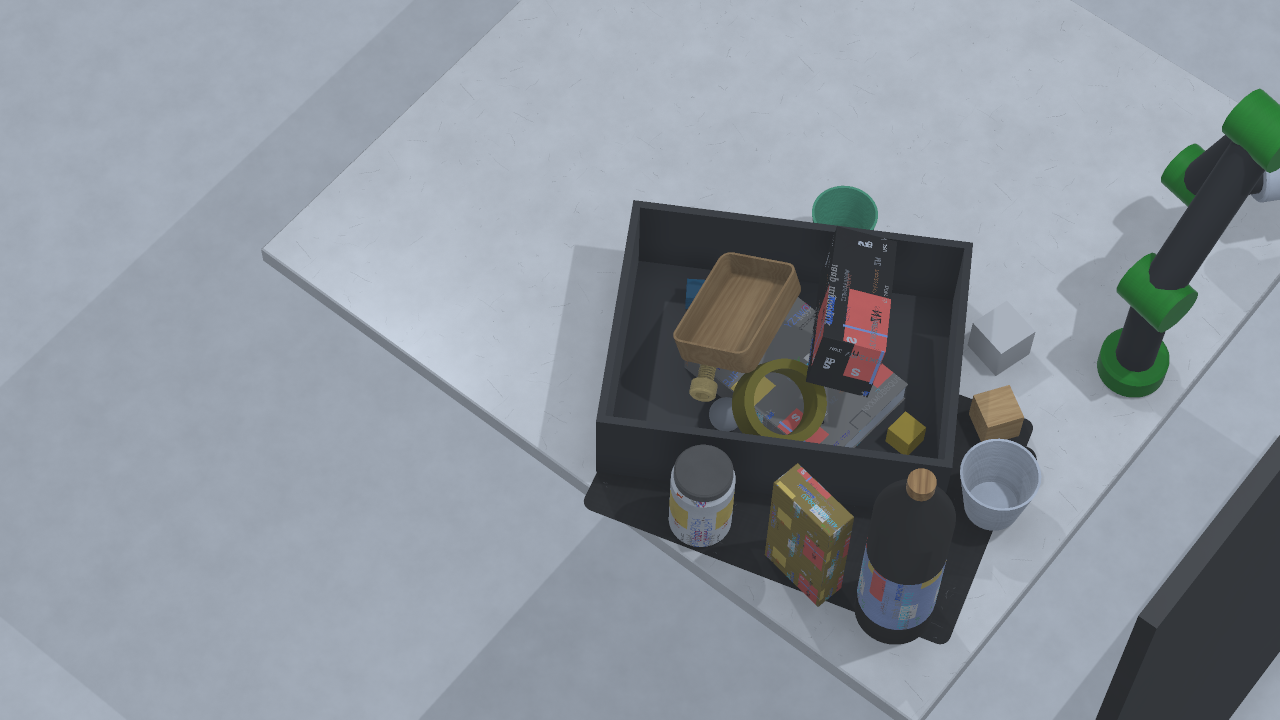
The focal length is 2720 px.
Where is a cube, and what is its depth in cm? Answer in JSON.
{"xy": [996, 414], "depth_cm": 314.1}
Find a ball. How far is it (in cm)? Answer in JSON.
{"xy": [722, 415], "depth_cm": 314.2}
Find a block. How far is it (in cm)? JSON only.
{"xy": [905, 434], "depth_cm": 313.8}
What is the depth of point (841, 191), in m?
3.25
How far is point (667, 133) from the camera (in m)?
3.39
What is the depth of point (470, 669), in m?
4.00
